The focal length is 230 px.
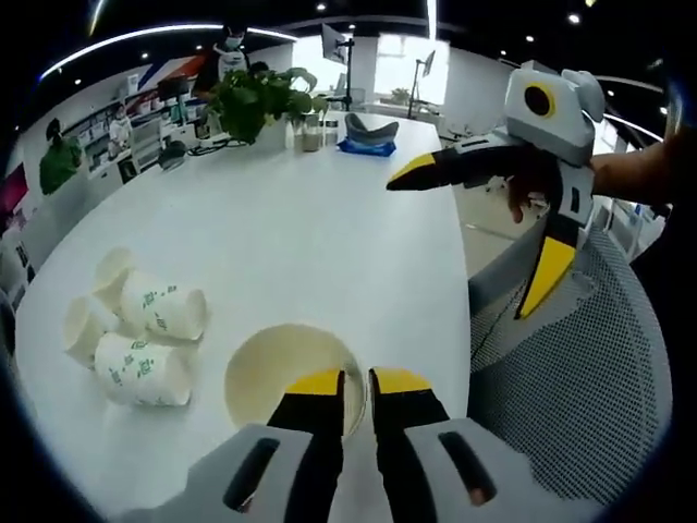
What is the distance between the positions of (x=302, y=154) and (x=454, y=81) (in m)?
5.335

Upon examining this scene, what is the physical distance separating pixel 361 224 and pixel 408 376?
29.3cm

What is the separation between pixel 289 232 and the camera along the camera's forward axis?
337 millimetres

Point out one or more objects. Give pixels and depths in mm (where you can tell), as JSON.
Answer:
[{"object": "potted plant", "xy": [256, 98], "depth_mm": 466}, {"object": "grey mesh chair", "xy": [577, 371]}, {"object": "upright paper cup", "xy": [285, 376], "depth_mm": 115}, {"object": "grey bowl", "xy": [368, 136], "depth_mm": 618}]

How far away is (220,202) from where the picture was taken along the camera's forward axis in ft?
1.337

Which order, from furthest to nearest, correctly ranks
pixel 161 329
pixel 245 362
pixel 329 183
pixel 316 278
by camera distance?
1. pixel 329 183
2. pixel 316 278
3. pixel 161 329
4. pixel 245 362

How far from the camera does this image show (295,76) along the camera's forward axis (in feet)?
1.698

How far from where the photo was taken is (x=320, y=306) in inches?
9.58

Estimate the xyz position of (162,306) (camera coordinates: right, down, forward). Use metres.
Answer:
(-0.180, 0.043, 0.158)

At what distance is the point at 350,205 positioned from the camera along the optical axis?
16.00 inches

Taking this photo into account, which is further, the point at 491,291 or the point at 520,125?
the point at 491,291

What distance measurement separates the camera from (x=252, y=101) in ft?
1.512

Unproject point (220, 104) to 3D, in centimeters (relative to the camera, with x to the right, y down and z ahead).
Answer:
(-38.9, -45.9, 47.0)

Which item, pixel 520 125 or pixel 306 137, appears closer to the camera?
pixel 520 125

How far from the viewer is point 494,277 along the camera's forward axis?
0.253 m

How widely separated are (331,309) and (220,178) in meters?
0.499

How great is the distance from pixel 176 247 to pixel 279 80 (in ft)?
1.793

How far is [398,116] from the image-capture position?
283.0 centimetres
